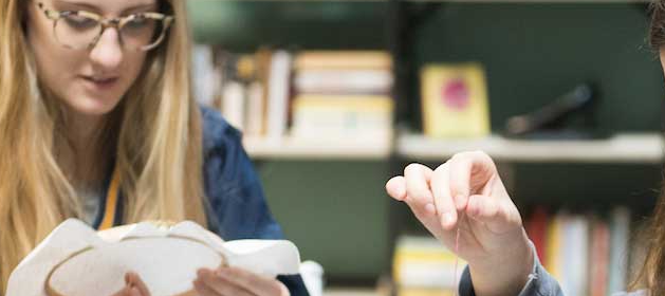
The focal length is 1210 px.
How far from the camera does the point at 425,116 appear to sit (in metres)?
4.03

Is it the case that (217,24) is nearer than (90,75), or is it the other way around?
(90,75)

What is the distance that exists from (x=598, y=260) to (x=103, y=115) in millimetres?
2460

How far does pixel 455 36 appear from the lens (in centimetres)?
411

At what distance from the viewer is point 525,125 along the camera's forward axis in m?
3.88

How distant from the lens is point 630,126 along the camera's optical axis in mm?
4083

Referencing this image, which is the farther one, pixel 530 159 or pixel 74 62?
pixel 530 159

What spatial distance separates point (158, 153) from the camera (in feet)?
5.54

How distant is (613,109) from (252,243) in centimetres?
287

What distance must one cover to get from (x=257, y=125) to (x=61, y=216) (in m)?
2.29

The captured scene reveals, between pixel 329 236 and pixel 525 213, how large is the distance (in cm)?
71

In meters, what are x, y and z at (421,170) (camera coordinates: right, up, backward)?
(0.09, -0.02, -1.25)

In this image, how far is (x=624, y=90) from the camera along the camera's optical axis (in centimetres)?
406

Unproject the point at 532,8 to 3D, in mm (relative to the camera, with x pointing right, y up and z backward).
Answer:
(674, 469, -4067)

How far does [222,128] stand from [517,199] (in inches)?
97.9

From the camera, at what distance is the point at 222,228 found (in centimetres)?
174

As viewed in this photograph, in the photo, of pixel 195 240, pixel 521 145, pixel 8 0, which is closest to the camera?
pixel 195 240

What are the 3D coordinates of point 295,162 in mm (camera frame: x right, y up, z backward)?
(-130, -50, -4287)

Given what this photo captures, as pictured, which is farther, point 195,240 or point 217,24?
point 217,24

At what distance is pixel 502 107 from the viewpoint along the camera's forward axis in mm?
4131

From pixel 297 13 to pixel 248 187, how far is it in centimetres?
248

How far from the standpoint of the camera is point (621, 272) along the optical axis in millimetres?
3866

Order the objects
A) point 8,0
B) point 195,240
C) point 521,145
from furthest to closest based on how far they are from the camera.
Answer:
point 521,145 → point 8,0 → point 195,240
